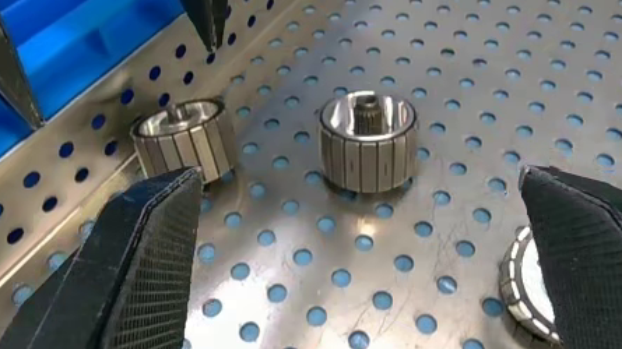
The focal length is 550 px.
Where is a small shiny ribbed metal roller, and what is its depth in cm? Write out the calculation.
Location: (366, 126)
Edge pixels: (367, 91), (367, 191)
Size in pixels = 191 - 91 = 100 px
Actual size ≈ 3.6 cm
Distance = focal length * actual size / size in pixels = 550 * 3.6 / 100 = 19.8 cm
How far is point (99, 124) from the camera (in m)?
0.21
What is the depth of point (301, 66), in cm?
25.4
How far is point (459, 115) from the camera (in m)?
0.22
